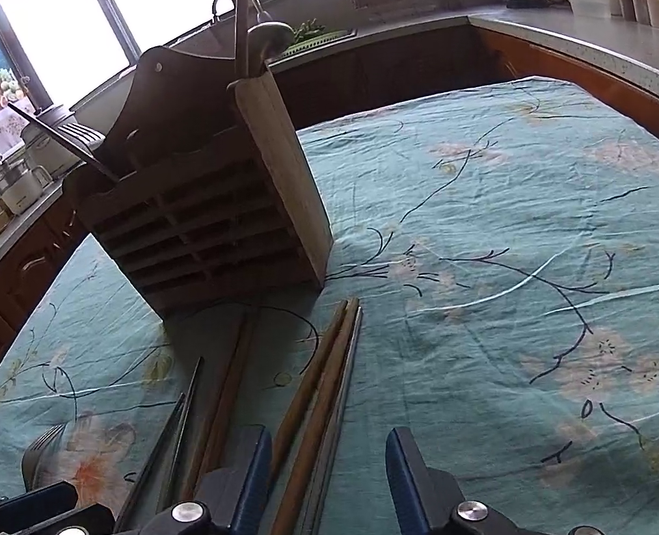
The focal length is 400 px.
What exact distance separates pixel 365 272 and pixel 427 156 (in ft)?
0.53

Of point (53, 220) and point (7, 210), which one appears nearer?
point (53, 220)

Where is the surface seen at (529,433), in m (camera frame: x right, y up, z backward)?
(0.082, -0.064, -0.137)

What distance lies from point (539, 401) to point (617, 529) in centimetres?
6.6

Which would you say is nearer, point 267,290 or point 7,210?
point 267,290

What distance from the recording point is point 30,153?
4.307 ft

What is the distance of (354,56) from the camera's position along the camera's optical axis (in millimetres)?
1109

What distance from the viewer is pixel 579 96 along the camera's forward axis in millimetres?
395

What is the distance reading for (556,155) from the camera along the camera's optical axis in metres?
0.29

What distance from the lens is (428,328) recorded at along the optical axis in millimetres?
201

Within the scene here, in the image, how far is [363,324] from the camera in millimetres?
220

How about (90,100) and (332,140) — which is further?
(90,100)

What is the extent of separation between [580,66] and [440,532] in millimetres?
660

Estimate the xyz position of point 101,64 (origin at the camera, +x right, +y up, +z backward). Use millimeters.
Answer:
(-1228, 1184, -1758)

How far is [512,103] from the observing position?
0.42 m

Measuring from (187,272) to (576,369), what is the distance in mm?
241

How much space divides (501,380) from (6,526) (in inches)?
10.34

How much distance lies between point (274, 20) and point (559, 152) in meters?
1.56

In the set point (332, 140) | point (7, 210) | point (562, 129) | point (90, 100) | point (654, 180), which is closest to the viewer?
point (654, 180)

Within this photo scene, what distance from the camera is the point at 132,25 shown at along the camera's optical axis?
1.65m

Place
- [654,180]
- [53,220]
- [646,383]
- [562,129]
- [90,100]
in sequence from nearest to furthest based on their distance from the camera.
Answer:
[646,383], [654,180], [562,129], [53,220], [90,100]

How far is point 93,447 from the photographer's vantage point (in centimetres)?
21.4

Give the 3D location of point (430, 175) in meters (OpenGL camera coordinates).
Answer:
(0.084, 0.080, -0.327)
